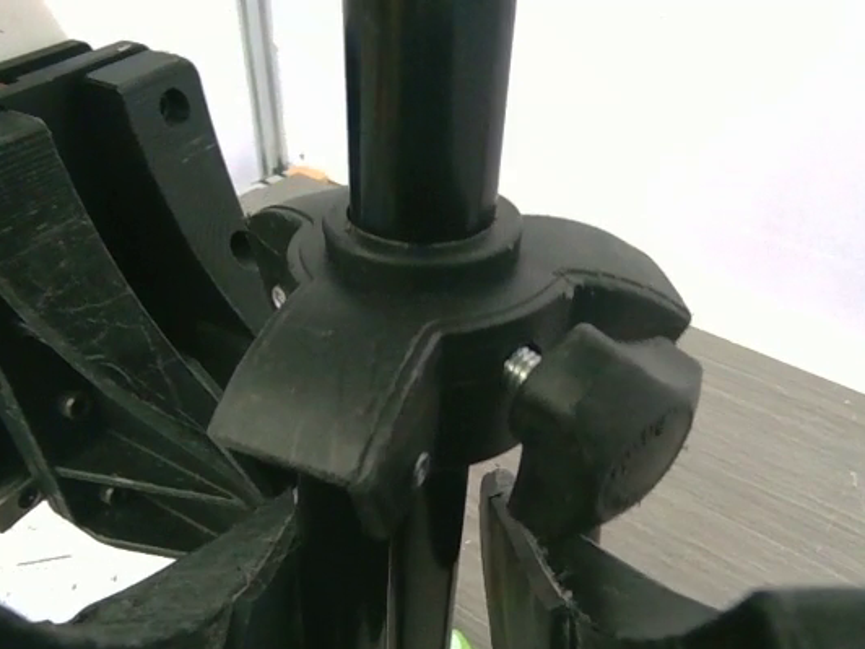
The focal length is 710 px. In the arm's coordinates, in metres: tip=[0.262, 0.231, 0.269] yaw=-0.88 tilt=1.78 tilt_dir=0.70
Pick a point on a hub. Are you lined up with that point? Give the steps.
Hub: pixel (436, 348)
Where the gripper would land if it went straight down: below the picture
Offset right in the picture ≈ 0.005 m
Offset up in the picture ≈ -0.031 m (measured in the arm's xy plane; from this camera angle, the point appears above the landing spot)
Picture right, in the arm's axes = (cos(yaw), sin(yaw)) = (cos(-0.88), sin(-0.88)) = (0.637, -0.771)
Picture up, in the arm's axes = (-sin(yaw), cos(yaw)) = (0.771, 0.637)
Move = offset right × picture right + offset up × picture up = 0.005 × (0.637, -0.771) + (-0.031) × (0.771, 0.637) = (-0.021, -0.024) m
Goal = tip + move = (0.262, 0.231) + (-0.021, -0.024) = (0.241, 0.207) m
Distance to move = √((-0.021)² + (-0.024)²) = 0.032 m
Lined up (within 0.02 m)? 0.032 ≥ 0.02, so no
